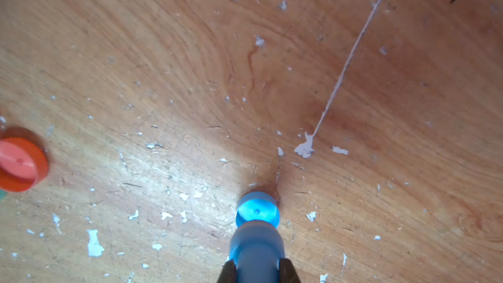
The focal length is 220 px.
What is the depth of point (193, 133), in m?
0.120
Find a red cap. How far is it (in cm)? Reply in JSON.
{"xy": [13, 163], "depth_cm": 11.8}
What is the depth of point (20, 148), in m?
0.112
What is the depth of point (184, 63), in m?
0.109
